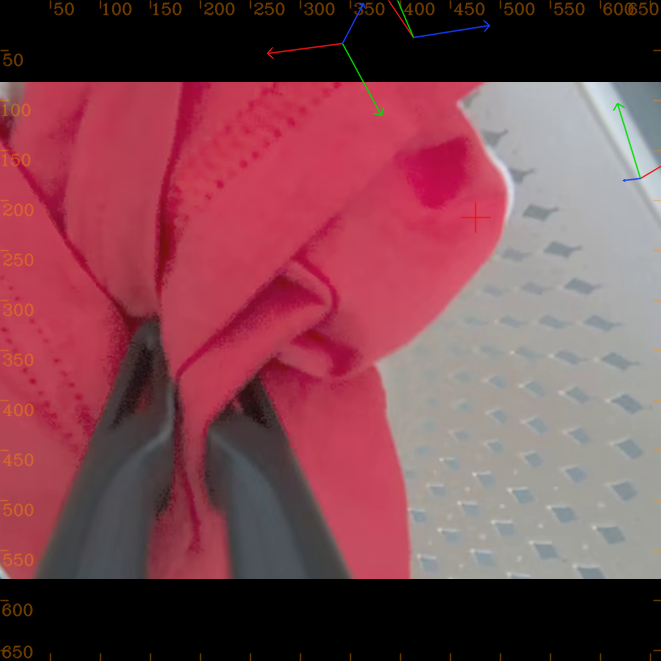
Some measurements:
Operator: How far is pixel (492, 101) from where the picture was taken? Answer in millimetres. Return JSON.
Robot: {"estimate_mm": 148}
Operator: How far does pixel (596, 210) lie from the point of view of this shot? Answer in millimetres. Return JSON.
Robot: {"estimate_mm": 158}
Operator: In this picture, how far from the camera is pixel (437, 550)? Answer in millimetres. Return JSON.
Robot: {"estimate_mm": 216}
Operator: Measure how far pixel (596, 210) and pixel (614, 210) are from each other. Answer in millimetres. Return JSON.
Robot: {"estimate_mm": 4}
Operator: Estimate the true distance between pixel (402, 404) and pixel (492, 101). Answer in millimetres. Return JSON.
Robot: {"estimate_mm": 121}
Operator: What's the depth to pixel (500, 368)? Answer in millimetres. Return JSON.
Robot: {"estimate_mm": 206}
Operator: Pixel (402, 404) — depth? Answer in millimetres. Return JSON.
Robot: {"estimate_mm": 238}
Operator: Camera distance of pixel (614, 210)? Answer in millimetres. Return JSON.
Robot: {"estimate_mm": 155}
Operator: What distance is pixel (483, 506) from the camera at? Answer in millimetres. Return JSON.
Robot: {"estimate_mm": 213}
